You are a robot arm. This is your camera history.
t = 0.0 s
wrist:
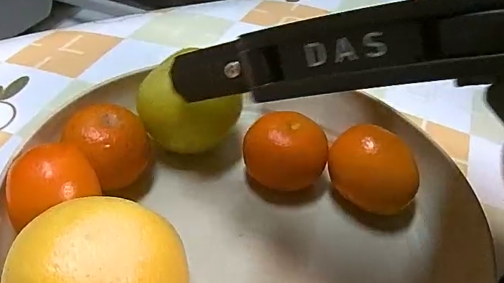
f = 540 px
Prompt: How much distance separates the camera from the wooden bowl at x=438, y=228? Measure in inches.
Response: 8.9 in

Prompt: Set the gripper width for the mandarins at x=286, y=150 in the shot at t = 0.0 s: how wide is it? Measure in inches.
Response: 1.4 in

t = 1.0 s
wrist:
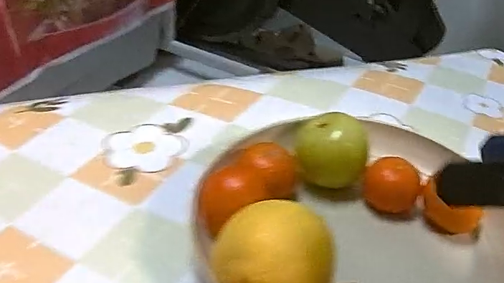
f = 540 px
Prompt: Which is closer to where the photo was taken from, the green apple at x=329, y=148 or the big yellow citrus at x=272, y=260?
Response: the big yellow citrus

